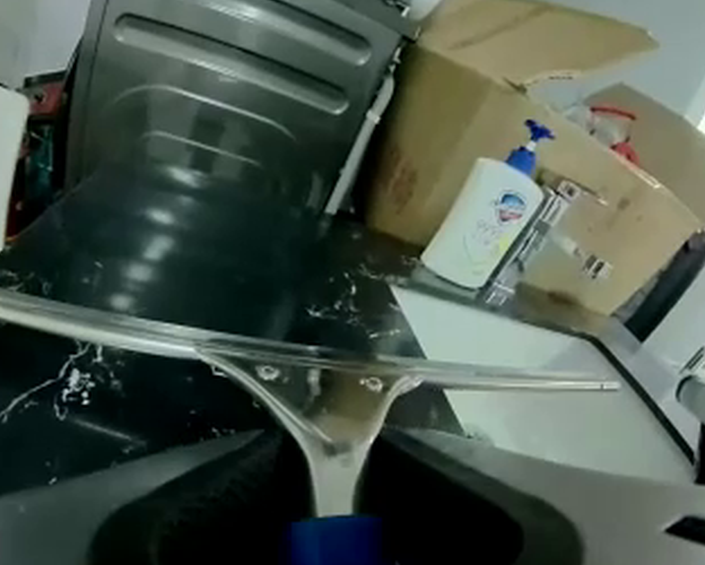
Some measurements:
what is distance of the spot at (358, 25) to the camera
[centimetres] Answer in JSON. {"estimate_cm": 50.3}
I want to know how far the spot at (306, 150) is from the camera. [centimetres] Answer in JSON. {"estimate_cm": 61.9}
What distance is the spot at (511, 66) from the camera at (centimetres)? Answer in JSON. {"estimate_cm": 42.4}
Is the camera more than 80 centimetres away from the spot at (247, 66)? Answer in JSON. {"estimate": false}
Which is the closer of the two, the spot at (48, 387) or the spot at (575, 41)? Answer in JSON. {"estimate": "spot at (48, 387)"}
